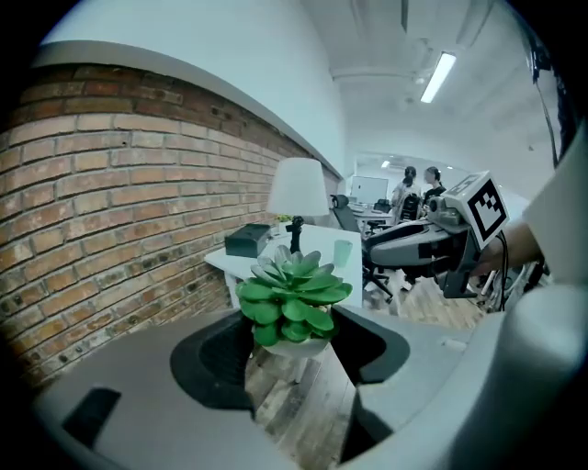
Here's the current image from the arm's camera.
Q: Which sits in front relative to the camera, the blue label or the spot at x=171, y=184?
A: blue label not found
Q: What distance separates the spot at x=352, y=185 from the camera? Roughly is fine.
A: 4331mm
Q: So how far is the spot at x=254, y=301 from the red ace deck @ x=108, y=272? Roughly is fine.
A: not in this picture
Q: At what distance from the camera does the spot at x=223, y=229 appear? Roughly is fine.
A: 653mm
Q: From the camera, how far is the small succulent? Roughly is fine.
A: 89mm
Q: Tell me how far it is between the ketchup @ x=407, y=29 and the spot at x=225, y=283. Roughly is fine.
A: can't see any ketchup
